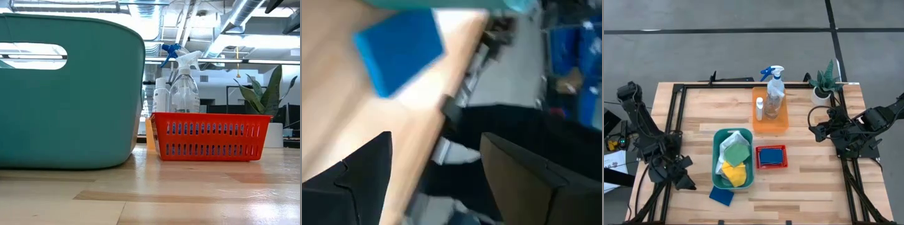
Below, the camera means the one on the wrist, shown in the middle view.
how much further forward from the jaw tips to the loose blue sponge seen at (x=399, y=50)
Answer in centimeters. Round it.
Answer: approximately 14 centimeters
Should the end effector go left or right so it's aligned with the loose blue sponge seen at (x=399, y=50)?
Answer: left
